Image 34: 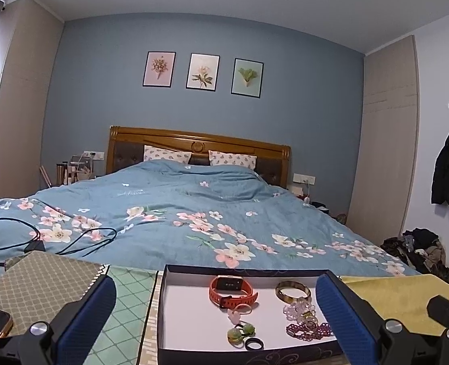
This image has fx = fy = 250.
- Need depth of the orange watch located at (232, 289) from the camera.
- 0.37 m
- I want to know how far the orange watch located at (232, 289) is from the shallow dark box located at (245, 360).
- 0.16 m
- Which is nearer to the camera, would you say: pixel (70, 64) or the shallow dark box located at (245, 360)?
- The shallow dark box located at (245, 360)
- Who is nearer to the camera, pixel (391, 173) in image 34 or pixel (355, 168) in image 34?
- Pixel (391, 173) in image 34
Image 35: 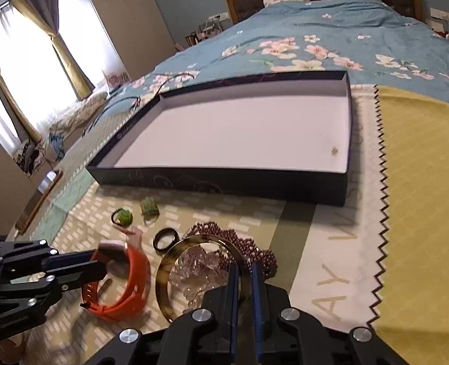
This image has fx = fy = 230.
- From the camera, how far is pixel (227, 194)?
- 0.19 m
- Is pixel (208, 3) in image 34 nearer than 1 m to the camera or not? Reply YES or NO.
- NO
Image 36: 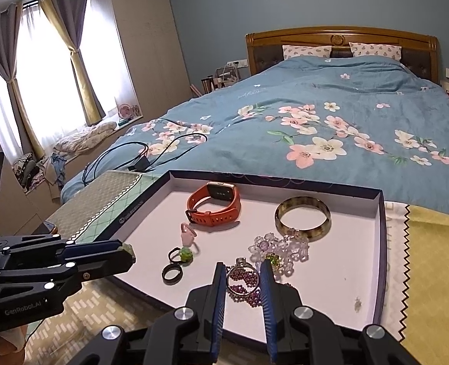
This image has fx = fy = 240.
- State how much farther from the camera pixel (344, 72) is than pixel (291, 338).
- 1.33 m
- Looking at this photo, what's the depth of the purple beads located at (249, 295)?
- 0.18 m
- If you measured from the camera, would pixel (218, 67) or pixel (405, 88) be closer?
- Pixel (405, 88)
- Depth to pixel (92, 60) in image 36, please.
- 2.07 m
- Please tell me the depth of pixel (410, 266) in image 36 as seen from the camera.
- 0.16 m
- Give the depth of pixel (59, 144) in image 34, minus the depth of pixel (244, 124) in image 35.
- 2.05 m
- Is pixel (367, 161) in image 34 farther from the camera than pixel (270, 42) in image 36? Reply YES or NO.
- YES
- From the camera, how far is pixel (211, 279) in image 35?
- 0.14 m
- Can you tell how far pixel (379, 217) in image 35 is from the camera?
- 0.13 m
